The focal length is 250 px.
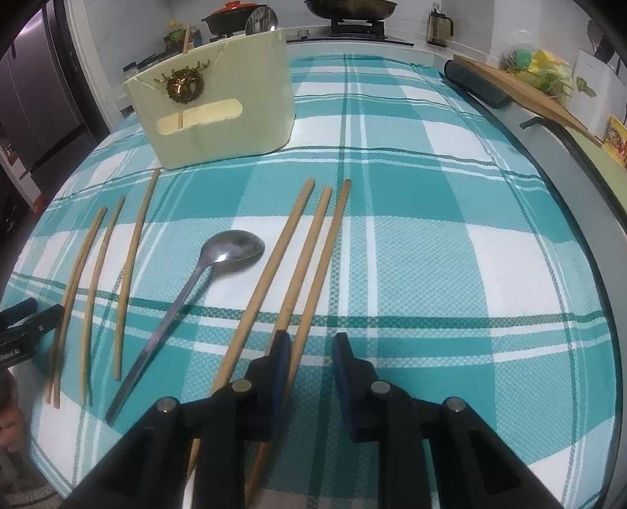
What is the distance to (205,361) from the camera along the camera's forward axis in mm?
122

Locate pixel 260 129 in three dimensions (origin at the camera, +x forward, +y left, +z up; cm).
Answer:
(21.3, 4.9, 12.0)

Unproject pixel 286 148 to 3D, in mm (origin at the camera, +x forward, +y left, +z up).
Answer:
(239, 27, 109)

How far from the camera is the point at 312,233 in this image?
6.68 inches

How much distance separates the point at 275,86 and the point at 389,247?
0.571 feet

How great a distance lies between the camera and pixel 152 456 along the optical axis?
0.037m

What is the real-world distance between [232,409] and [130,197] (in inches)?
10.83

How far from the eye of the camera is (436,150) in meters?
0.225

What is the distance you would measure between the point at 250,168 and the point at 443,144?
0.208m

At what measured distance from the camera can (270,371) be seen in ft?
0.255

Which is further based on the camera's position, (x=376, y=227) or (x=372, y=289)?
(x=376, y=227)

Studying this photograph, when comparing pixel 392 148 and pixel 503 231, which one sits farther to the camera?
pixel 392 148

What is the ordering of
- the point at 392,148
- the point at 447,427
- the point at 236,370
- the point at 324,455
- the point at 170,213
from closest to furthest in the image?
the point at 447,427 < the point at 324,455 < the point at 236,370 < the point at 170,213 < the point at 392,148

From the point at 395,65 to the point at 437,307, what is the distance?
25.12 inches

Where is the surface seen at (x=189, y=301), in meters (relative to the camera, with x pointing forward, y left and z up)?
(0.145, 0.080, -0.029)

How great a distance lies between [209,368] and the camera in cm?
12.0

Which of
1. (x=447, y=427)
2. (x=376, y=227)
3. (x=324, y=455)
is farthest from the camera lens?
(x=376, y=227)

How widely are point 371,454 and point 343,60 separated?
2.364ft

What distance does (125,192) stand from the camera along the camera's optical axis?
237 mm

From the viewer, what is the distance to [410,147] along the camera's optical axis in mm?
228

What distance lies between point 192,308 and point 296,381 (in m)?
0.080

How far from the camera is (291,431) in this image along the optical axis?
99mm
